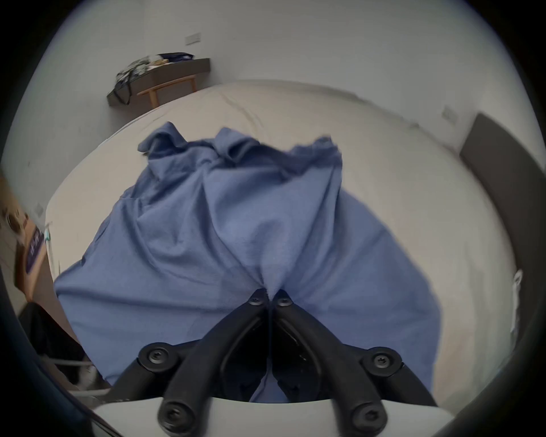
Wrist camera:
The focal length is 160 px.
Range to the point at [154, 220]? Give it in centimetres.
Roughly 13.4 centimetres.

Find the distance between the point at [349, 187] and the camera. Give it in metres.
About 0.207 metres.

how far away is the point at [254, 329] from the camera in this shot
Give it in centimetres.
About 6.9 centimetres from the camera.

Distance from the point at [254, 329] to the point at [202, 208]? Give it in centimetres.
11.7 centimetres

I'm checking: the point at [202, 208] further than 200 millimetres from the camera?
Nope.

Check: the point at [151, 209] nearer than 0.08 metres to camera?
Nope.

